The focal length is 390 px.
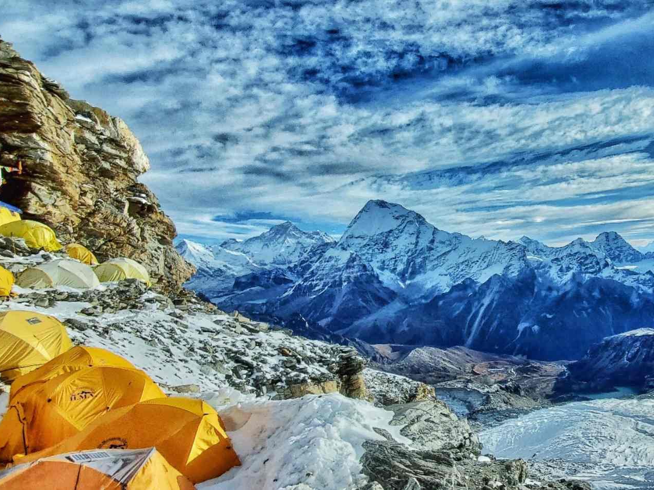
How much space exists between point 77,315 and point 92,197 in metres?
27.6

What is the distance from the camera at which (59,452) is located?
8.57m

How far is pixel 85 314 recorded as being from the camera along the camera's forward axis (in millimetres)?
23146

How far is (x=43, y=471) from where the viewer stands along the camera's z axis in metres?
6.18

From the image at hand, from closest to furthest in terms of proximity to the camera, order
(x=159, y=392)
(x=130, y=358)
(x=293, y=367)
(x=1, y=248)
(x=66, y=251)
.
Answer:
1. (x=159, y=392)
2. (x=130, y=358)
3. (x=293, y=367)
4. (x=1, y=248)
5. (x=66, y=251)

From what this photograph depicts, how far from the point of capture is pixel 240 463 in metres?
9.58

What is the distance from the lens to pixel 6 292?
2240cm

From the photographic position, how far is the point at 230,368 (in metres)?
22.4

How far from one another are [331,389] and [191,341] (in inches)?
387

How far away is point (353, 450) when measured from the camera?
26.6 feet

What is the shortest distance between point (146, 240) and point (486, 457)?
156 ft

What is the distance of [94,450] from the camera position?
692 cm

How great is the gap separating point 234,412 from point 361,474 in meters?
5.48

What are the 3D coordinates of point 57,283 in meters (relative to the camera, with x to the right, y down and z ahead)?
(-18.41, 2.67, 27.04)

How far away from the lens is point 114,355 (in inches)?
547

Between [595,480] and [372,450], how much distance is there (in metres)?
58.8

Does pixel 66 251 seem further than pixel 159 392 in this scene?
Yes

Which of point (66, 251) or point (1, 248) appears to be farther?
point (66, 251)

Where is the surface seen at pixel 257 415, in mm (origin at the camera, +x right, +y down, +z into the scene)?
(-1948, 4806, 10946)

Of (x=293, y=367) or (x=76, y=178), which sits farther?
(x=76, y=178)

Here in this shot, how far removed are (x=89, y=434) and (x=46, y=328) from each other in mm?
9141

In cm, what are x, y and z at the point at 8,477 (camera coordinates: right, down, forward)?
(-482, 353, 602)

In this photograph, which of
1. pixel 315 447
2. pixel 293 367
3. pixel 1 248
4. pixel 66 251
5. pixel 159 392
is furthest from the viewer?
pixel 66 251
